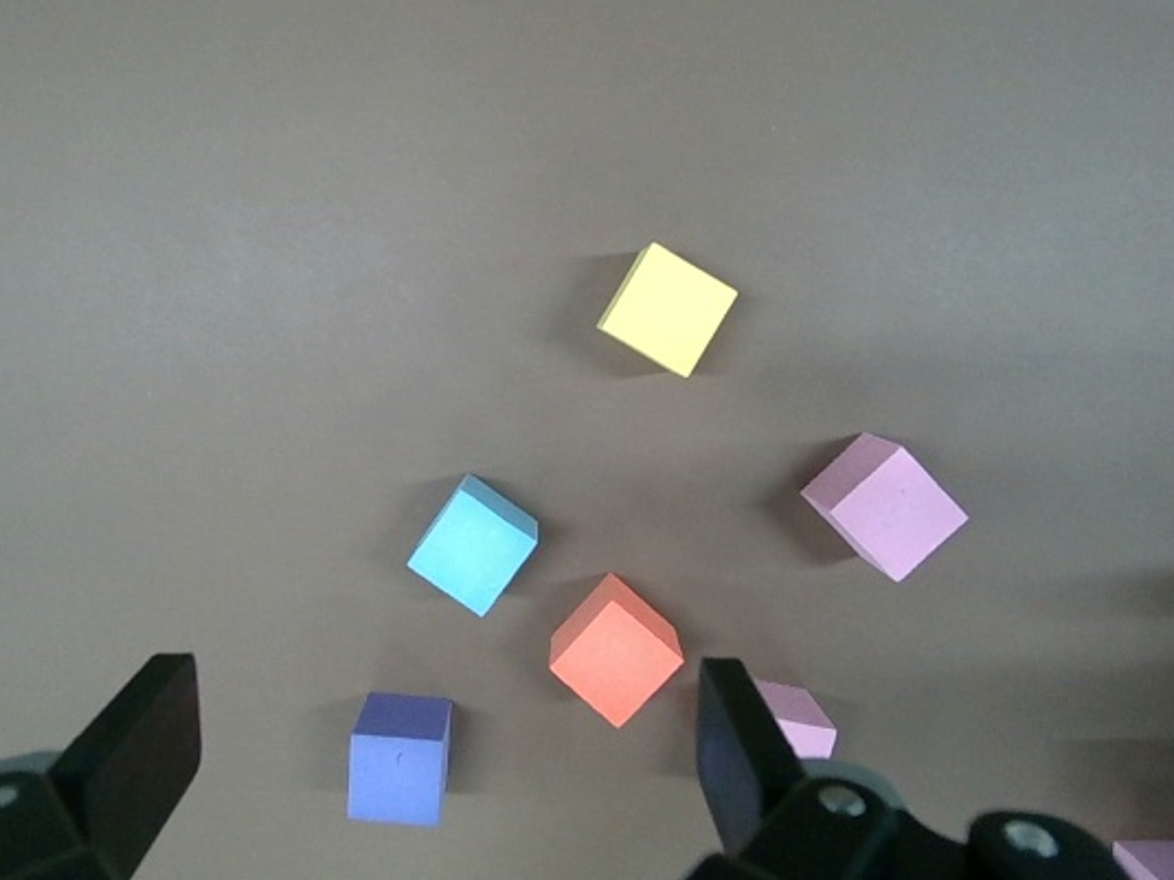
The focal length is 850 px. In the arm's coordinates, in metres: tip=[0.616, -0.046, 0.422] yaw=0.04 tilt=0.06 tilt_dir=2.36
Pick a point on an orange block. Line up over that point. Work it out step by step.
Orange block: pixel (617, 650)
Where the gripper would land: (513, 448)
Error right in the image: about 0.065 m
Error up in the image: about -0.123 m
Image right, in the arm's axes = (cos(yaw), sin(yaw)) = (cos(0.04), sin(0.04)) = (0.999, 0.040)
Image up, in the arm's axes = (-sin(yaw), cos(yaw)) = (-0.040, 0.999)
Move = error right * image right + error up * image up = 0.065 * (0.999, 0.040) + (-0.123) * (-0.040, 0.999) = (0.070, -0.120) m
New position = tip + move = (0.616, -0.046) + (0.070, -0.120) = (0.686, -0.166) m
Length of the move = sqrt(0.070^2 + (-0.120)^2) = 0.139 m
Lined up to begin with (within 0.02 m)? 0.139 >= 0.02, so no
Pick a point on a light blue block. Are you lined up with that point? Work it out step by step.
Light blue block: pixel (481, 538)
Where the gripper would land: (513, 448)
Error right in the image: about -0.019 m
Error up in the image: about -0.050 m
Image right, in the arm's axes = (cos(yaw), sin(yaw)) = (cos(0.04), sin(0.04)) = (0.999, 0.040)
Image up, in the arm's axes = (-sin(yaw), cos(yaw)) = (-0.040, 0.999)
Move = error right * image right + error up * image up = -0.019 * (0.999, 0.040) + (-0.050) * (-0.040, 0.999) = (-0.017, -0.051) m
New position = tip + move = (0.616, -0.046) + (-0.017, -0.051) = (0.599, -0.097) m
Length of the move = sqrt((-0.017)^2 + (-0.051)^2) = 0.054 m
Lined up (within 0.02 m)? 0.054 >= 0.02, so no
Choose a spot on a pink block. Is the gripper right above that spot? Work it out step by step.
Pink block: pixel (876, 494)
Where the gripper would land: (513, 448)
Error right in the image: about 0.225 m
Error up in the image: about -0.024 m
Image right, in the arm's axes = (cos(yaw), sin(yaw)) = (cos(0.04), sin(0.04)) = (0.999, 0.040)
Image up, in the arm's axes = (-sin(yaw), cos(yaw)) = (-0.040, 0.999)
Move = error right * image right + error up * image up = 0.225 * (0.999, 0.040) + (-0.024) * (-0.040, 0.999) = (0.226, -0.015) m
New position = tip + move = (0.616, -0.046) + (0.226, -0.015) = (0.842, -0.061) m
Length of the move = sqrt(0.226^2 + (-0.015)^2) = 0.226 m
Lined up (within 0.02 m)? 0.226 >= 0.02, so no
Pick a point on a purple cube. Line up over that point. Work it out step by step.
Purple cube: pixel (398, 760)
Where the gripper would land: (513, 448)
Error right in the image: about -0.077 m
Error up in the image: about -0.198 m
Image right, in the arm's axes = (cos(yaw), sin(yaw)) = (cos(0.04), sin(0.04)) = (0.999, 0.040)
Image up, in the arm's axes = (-sin(yaw), cos(yaw)) = (-0.040, 0.999)
Move = error right * image right + error up * image up = -0.077 * (0.999, 0.040) + (-0.198) * (-0.040, 0.999) = (-0.069, -0.201) m
New position = tip + move = (0.616, -0.046) + (-0.069, -0.201) = (0.547, -0.247) m
Length of the move = sqrt((-0.069)^2 + (-0.201)^2) = 0.213 m
Lined up to begin with (within 0.02 m)? 0.213 >= 0.02, so no
